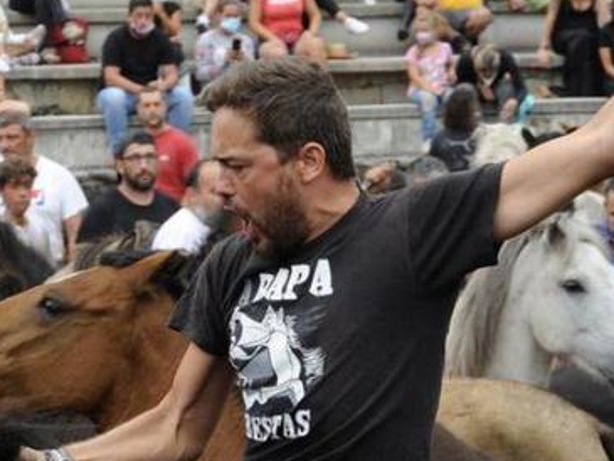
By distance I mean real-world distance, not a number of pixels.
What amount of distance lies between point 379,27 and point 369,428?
1871cm

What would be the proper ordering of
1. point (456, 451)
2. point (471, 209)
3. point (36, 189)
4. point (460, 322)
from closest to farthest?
point (471, 209), point (456, 451), point (460, 322), point (36, 189)

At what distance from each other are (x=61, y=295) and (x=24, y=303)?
138mm

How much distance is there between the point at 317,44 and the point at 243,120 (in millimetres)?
16170

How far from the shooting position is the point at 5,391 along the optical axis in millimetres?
5778

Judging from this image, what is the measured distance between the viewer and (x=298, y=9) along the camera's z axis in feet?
69.1

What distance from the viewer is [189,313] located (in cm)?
471

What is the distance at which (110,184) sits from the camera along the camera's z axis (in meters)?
18.2

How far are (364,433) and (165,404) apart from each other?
25.5 inches

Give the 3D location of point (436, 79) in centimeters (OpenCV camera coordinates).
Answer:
(113, -132, 2127)

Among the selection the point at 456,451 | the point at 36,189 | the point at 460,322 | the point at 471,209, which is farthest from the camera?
the point at 36,189

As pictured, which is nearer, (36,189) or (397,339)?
(397,339)

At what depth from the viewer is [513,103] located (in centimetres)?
2013

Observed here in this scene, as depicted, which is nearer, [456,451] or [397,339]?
[397,339]

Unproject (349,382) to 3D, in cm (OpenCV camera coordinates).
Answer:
(7, 27, 427)

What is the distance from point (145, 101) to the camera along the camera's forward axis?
15278mm

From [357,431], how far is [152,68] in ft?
48.9

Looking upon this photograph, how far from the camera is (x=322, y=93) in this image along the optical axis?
441 centimetres

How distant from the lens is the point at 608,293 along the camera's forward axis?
29.4 feet

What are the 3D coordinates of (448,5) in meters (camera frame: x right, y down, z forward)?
(1.32, -2.11, 22.84)

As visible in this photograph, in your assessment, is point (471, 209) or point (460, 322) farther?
point (460, 322)

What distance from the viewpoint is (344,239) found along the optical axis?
172 inches

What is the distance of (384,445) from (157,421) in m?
0.65
